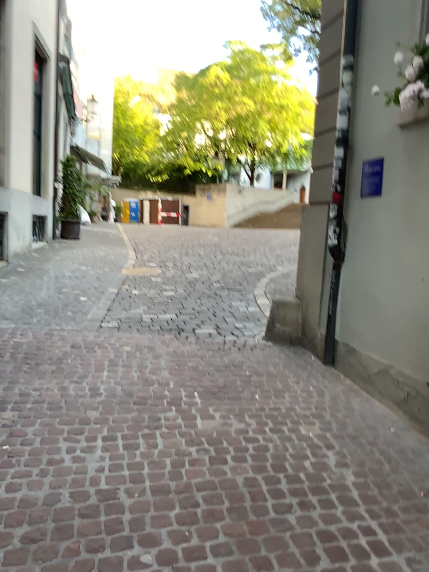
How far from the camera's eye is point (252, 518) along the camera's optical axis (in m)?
2.09

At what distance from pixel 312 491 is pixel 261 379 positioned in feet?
4.69

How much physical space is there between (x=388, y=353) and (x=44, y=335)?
3112mm

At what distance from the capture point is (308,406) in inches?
129

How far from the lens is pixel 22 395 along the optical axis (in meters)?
3.24

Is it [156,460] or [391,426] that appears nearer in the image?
[156,460]

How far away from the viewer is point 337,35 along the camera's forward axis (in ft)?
13.4

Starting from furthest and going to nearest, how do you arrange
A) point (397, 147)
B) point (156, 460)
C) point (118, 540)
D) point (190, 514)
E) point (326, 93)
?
1. point (326, 93)
2. point (397, 147)
3. point (156, 460)
4. point (190, 514)
5. point (118, 540)

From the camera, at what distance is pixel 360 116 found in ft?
12.3

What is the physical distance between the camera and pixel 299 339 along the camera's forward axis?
4.57 meters

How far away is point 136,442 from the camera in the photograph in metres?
2.68

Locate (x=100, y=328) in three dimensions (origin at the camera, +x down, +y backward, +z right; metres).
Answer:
(0.49, -4.81, -1.15)

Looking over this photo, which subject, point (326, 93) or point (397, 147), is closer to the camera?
point (397, 147)

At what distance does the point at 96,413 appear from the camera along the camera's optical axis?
3010 mm

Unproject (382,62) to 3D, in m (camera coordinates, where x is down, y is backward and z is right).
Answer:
(-1.59, -3.48, 1.24)

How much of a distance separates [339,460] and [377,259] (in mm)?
1526

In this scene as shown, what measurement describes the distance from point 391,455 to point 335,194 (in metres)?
2.21

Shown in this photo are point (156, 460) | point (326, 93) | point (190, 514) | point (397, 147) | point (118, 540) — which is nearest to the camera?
point (118, 540)

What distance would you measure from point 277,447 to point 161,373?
1317 millimetres

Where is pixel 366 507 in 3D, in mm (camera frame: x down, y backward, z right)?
(1063, -2217, 714)

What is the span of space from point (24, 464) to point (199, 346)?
2.22 meters

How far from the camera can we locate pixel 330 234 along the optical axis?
4.07 m
